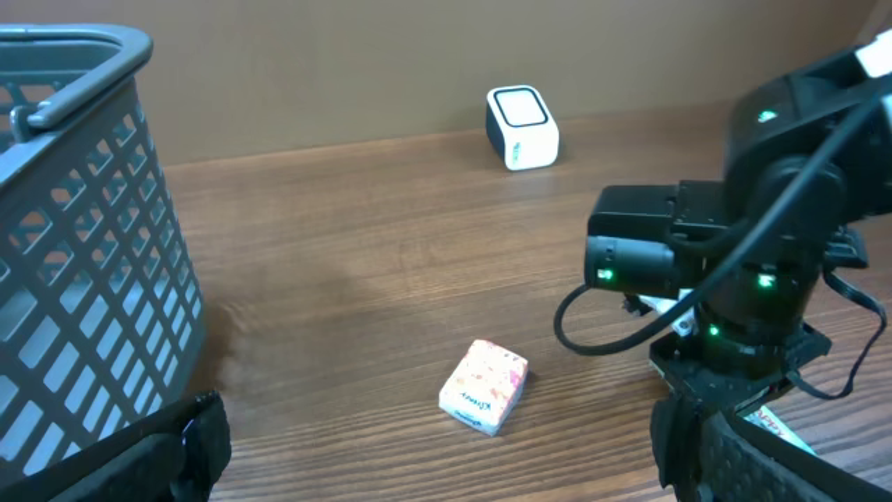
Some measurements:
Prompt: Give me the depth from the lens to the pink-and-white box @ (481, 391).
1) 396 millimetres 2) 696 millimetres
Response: 1

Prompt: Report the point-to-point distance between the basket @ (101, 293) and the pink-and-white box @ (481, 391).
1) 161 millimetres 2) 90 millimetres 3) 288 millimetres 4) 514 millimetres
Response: 3

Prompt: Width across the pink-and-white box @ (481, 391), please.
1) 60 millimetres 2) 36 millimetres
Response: 1

